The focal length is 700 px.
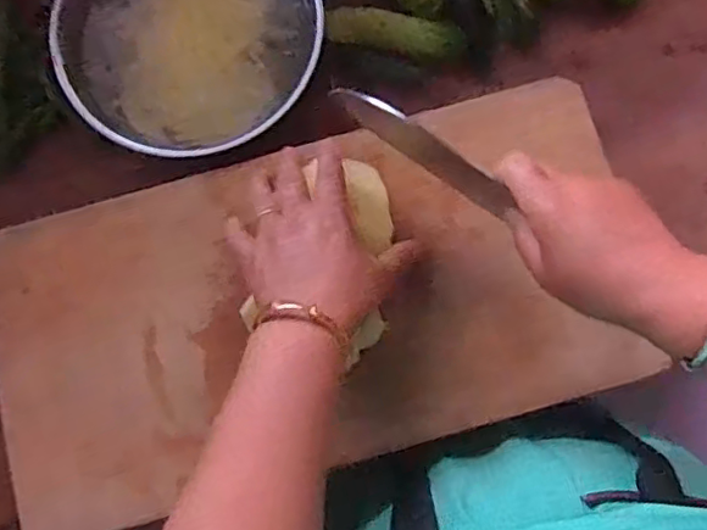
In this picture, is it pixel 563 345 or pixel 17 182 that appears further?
pixel 17 182

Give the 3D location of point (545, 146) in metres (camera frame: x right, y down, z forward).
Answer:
(0.148, -0.091, 0.518)

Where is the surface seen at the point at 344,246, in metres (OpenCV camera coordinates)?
(-0.005, -0.012, 0.439)

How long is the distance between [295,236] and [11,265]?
0.234 m

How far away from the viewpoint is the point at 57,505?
523mm

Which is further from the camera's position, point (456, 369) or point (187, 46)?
point (187, 46)

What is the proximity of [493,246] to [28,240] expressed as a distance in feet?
1.131

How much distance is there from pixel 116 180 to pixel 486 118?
1.098 feet

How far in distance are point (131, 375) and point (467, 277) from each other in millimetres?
255

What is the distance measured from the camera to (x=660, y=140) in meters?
0.570

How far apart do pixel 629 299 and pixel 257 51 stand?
36.1cm

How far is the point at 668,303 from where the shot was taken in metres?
0.341

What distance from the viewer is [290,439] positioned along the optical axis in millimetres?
370

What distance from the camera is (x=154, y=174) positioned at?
0.641m

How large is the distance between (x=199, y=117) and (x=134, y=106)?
5.0 centimetres

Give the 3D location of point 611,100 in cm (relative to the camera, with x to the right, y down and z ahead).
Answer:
(22.2, -14.2, 57.5)

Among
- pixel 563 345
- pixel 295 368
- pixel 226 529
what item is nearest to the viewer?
pixel 226 529

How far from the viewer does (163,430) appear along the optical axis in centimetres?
51.8

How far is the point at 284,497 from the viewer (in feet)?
1.162

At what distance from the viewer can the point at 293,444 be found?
0.370 meters

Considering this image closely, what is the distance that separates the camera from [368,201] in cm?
50.8

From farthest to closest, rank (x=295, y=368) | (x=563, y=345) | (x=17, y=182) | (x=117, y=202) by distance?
(x=17, y=182) > (x=117, y=202) > (x=563, y=345) > (x=295, y=368)

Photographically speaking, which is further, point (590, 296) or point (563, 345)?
point (563, 345)
